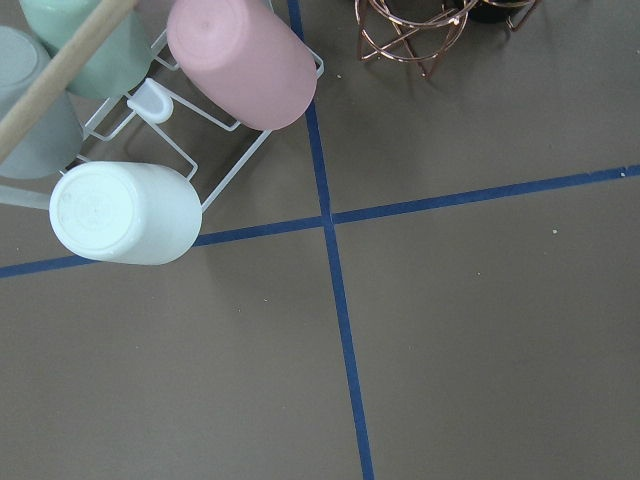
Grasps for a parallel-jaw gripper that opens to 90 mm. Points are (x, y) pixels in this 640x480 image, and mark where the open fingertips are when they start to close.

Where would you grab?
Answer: [[122, 278], [136, 147]]

